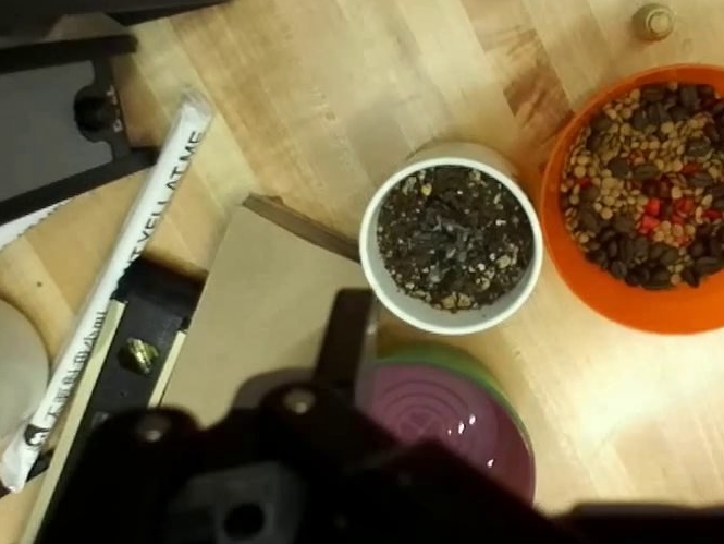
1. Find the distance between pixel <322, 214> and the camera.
16.2 in
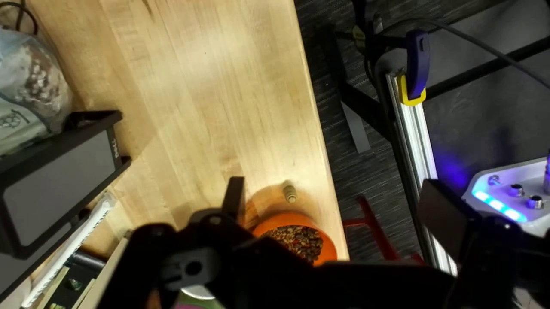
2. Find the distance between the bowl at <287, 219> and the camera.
15.5 in
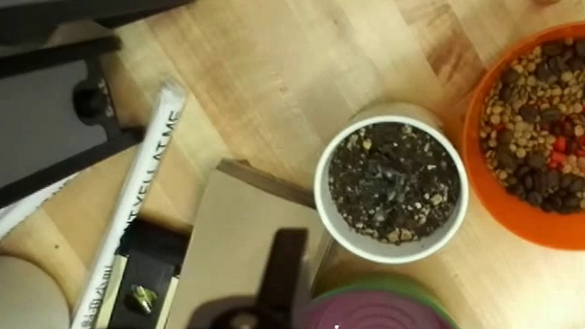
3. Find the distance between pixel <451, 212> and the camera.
14.4 in
